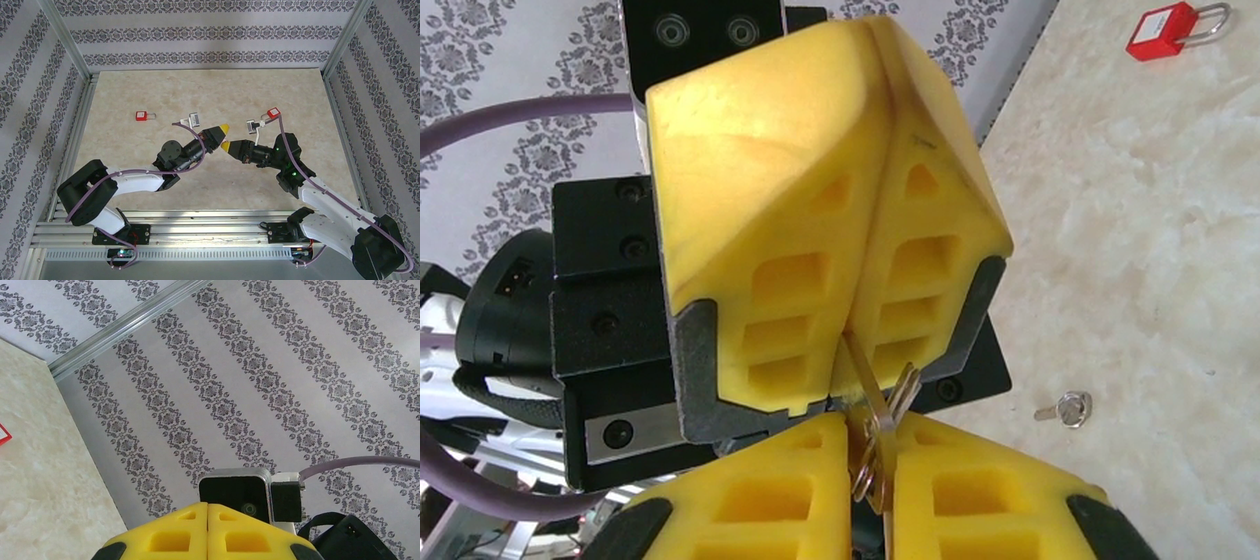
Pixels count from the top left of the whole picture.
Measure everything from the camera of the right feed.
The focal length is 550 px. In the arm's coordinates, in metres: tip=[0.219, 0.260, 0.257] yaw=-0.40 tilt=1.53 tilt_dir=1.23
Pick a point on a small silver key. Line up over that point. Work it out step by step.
Small silver key: pixel (885, 421)
Spot straight below the gripper: (866, 439)
Gap right in the image ≈ 0.014 m
Gap up in the image ≈ -0.010 m, after correcting for the viewing angle (in raw pixels, the point is above the landing spot)
Image right, in the arm's axes = (cos(yaw), sin(yaw)) = (cos(-0.40), sin(-0.40)) = (0.921, -0.389)
Image up, in the arm's axes = (-sin(yaw), cos(yaw)) = (0.389, 0.921)
Move = gap right * image right + gap up * image up = 0.014 * (0.921, -0.389) + (-0.010) * (0.389, 0.921) = (0.009, -0.015) m
Target = tip + move = (0.219, 0.260) + (0.009, -0.015) = (0.228, 0.245) m
Length of the move = sqrt(0.009^2 + (-0.015)^2) = 0.017 m
Lined up already (within 0.02 m)? 0.017 < 0.02, so yes
